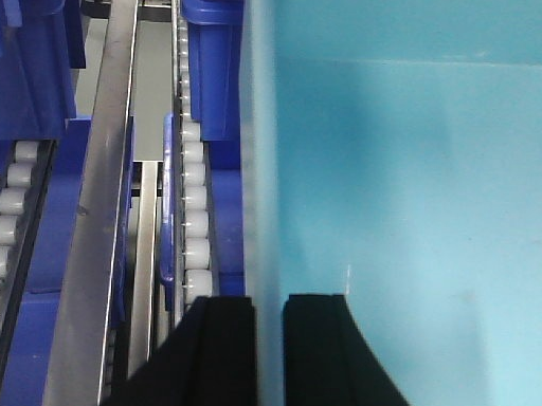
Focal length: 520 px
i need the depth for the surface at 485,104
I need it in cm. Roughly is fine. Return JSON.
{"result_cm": 22}
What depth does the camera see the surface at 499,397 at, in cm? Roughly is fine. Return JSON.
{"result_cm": 21}
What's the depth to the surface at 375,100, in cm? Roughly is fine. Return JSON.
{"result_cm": 23}
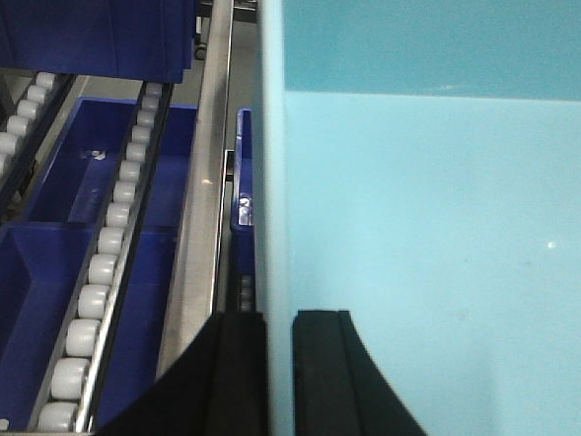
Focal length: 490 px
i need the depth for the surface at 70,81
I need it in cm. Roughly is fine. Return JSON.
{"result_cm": 68}
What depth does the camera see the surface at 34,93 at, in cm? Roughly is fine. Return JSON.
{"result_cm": 65}
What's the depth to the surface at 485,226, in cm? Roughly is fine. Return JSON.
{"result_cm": 21}
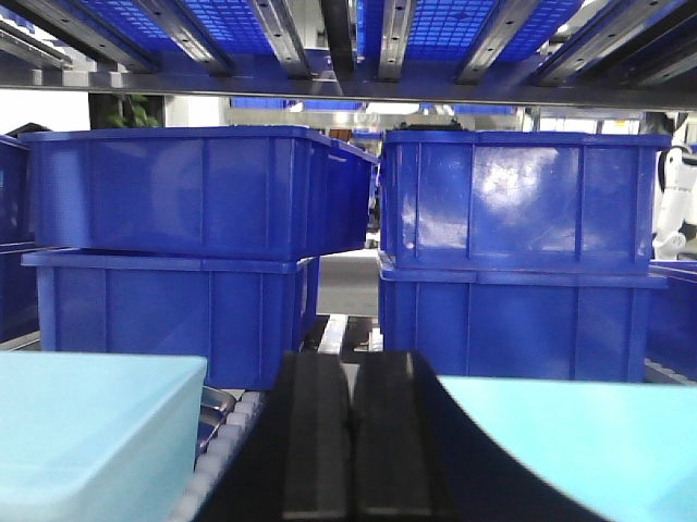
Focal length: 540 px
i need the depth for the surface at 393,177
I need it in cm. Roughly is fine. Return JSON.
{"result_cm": 69}
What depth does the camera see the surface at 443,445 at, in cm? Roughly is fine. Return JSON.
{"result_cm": 8}
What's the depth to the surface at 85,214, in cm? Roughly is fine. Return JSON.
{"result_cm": 73}
